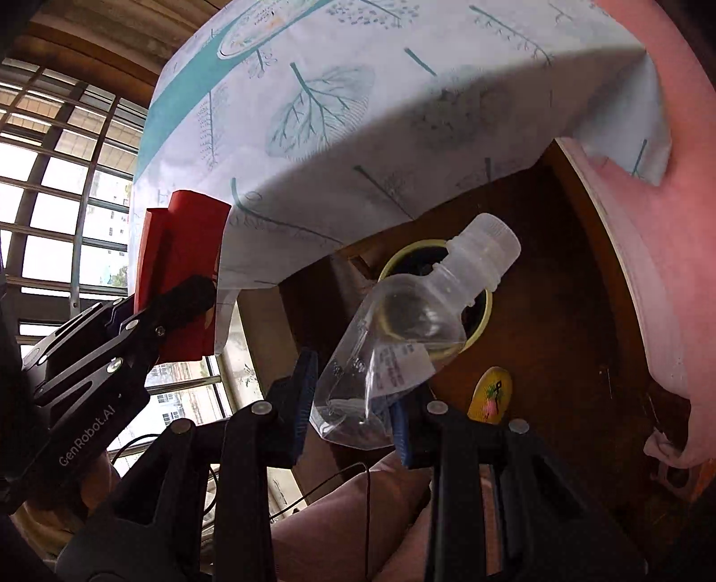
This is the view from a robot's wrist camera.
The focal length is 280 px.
Depth order question: does the surface at (373,364) come after the surface at (547,205) going away from the camera? True or false? -> False.
camera distance: the surface at (148,359) less than the surface at (205,150)? True or false? -> True.
Checking: how far is the surface at (484,443) from my camera right now? Spell it out. -> Six centimetres.
